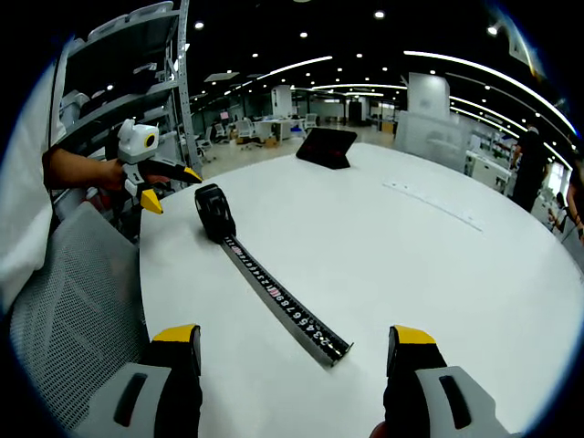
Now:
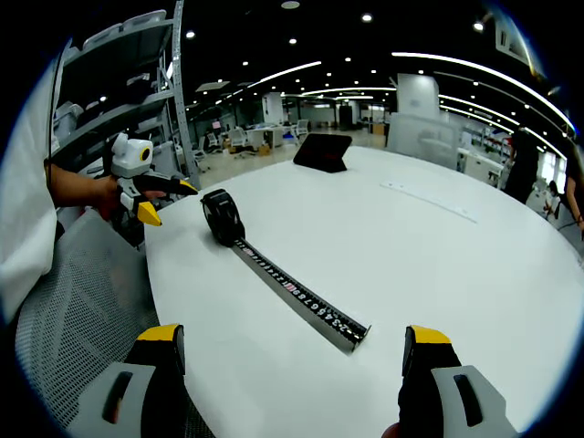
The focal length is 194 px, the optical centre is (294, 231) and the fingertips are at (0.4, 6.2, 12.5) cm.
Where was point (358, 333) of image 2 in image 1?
[339, 349]
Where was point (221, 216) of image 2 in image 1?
[210, 212]
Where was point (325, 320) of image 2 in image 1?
[306, 332]
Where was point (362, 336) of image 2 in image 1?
[343, 352]
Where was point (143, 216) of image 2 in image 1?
[146, 204]
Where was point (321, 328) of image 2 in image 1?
[302, 340]
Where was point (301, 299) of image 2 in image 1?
[284, 306]
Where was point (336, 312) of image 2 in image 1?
[318, 324]
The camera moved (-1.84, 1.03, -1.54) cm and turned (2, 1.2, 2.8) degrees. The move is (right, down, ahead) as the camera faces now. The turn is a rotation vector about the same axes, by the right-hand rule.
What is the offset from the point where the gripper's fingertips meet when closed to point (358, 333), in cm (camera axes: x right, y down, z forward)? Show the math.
Match in image 1: (339, 349)
Lens distortion: too large to triangulate
Depth ≈ 15.7 cm
Right of the camera ≈ 6.0 cm
Down from the camera ≈ 9.6 cm
From the fingertips = (right, down, depth) − fingertips = (6.0, 9.6, 15.7) − (0.4, 6.2, 12.5) = (5.6, 3.4, 3.2) cm
Would closing now pinch that exact spot? no
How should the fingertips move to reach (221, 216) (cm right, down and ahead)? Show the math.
Match in image 1: (210, 212)
Lens distortion: too large to triangulate
Depth ≈ 29.6 cm
Right of the camera ≈ -11.8 cm
Down from the camera ≈ -2.4 cm
From the fingertips = (right, down, depth) − fingertips = (-11.8, -2.4, 29.6) − (0.4, 6.2, 12.5) = (-12.2, -8.6, 17.1) cm
Would closing now pinch that exact spot? no
